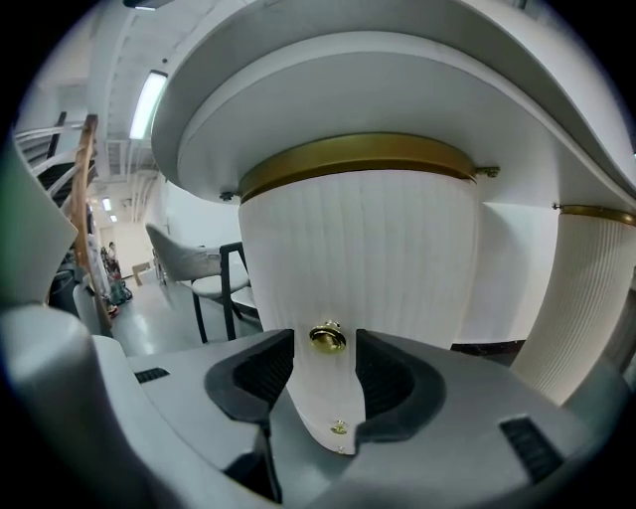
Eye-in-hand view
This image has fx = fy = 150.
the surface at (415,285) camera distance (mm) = 100
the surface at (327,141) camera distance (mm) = 92
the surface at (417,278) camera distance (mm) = 99
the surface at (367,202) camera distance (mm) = 95
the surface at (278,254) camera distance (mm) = 115
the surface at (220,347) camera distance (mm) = 66
